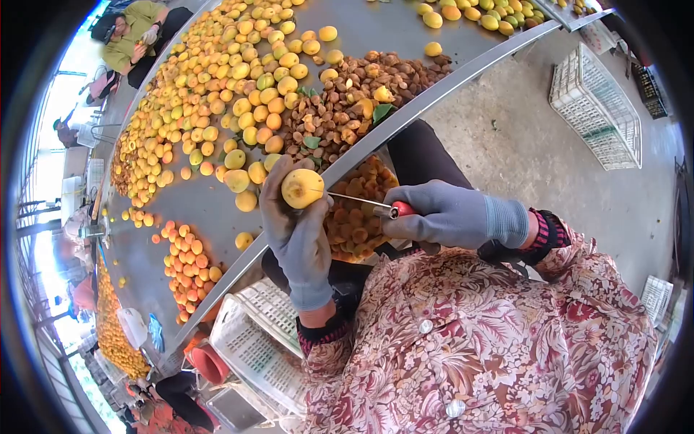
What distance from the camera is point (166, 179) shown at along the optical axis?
1.567ft

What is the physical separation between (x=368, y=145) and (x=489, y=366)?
0.327m

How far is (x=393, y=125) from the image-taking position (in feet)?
1.060

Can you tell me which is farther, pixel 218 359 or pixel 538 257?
pixel 218 359

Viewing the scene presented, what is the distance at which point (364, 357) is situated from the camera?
0.210 meters

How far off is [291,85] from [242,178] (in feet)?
0.702

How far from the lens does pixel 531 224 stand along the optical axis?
0.552 feet

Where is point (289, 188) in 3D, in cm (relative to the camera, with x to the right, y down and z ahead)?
(-6.2, -4.1, 20.3)

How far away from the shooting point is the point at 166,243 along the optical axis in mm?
557

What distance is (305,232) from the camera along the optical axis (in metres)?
0.207

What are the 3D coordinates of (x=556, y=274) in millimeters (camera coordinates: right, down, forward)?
(240, 52, 180)

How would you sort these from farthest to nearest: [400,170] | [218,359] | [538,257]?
[218,359] > [400,170] > [538,257]

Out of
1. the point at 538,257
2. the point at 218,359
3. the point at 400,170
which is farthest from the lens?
the point at 218,359

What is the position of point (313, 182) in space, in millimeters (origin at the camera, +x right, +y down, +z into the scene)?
(-39, -46, 205)

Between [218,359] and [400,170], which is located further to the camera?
[218,359]

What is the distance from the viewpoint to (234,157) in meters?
0.408

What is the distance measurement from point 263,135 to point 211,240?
1.013ft

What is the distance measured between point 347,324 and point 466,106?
83.6 cm

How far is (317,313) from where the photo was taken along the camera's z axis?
26.3cm

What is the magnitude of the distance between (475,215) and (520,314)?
95 millimetres

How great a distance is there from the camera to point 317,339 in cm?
26.4

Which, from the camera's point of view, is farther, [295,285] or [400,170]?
[400,170]

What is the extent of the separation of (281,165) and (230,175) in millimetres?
272
